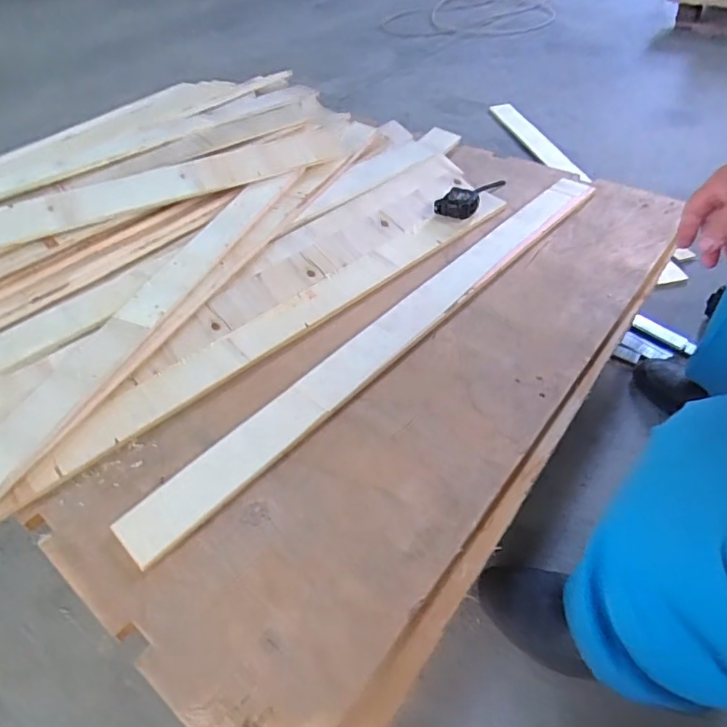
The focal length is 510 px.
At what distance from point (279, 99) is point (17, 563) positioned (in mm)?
978

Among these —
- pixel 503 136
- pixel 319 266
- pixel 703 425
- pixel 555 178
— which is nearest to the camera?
pixel 703 425

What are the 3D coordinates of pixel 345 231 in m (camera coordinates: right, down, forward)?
(-0.034, -0.240, 0.933)

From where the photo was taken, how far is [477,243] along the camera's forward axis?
91.7 centimetres

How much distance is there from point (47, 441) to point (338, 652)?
43.3 centimetres

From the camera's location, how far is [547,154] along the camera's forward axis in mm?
1473

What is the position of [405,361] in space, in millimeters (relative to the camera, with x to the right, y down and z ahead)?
(60, -3, 735)

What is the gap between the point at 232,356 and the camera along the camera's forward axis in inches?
29.29

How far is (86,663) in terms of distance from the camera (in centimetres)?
66.9

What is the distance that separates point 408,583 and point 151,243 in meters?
0.687

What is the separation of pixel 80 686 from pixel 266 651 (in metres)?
0.336

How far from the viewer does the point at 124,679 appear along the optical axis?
65.3cm

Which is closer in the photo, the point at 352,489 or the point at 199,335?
the point at 352,489

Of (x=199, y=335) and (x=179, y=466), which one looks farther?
(x=199, y=335)

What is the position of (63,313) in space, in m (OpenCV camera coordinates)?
(-0.447, -0.075, 0.763)

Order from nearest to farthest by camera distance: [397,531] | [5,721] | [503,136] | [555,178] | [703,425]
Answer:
1. [703,425]
2. [397,531]
3. [5,721]
4. [555,178]
5. [503,136]

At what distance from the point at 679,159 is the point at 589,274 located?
3.397 ft

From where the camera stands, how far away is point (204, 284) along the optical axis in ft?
2.598

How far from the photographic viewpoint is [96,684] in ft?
2.135

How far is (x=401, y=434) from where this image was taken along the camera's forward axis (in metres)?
0.658

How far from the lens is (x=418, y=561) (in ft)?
1.806

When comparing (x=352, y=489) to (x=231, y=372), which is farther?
(x=231, y=372)

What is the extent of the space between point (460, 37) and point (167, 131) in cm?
198.1
